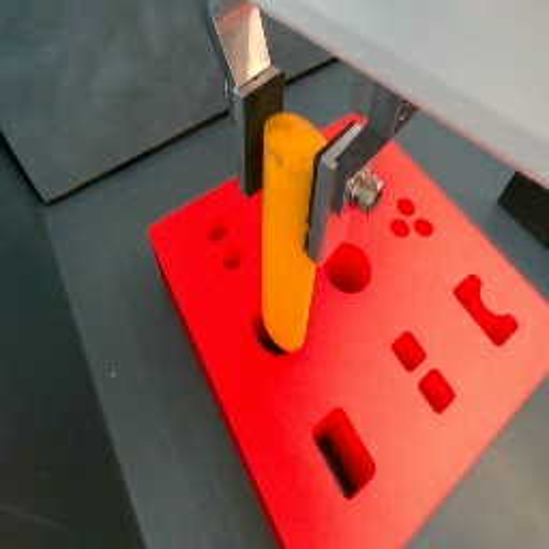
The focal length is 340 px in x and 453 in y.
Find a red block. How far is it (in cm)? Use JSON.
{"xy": [423, 342], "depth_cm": 22.8}
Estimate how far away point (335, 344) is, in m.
0.226
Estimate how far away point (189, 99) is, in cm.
38.0
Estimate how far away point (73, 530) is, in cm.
17.2
